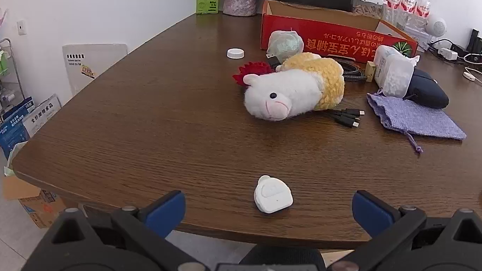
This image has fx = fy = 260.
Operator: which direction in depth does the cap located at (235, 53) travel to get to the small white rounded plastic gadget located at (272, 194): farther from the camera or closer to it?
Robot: Closer.
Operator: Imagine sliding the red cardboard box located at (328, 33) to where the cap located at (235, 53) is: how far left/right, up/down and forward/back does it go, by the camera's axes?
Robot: Left: 16.2 centimetres / down: 3.6 centimetres / forward: 1.2 centimetres.
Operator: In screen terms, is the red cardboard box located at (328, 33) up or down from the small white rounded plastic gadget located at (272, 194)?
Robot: Up.
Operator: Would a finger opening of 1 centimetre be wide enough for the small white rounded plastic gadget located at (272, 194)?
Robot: Nope.
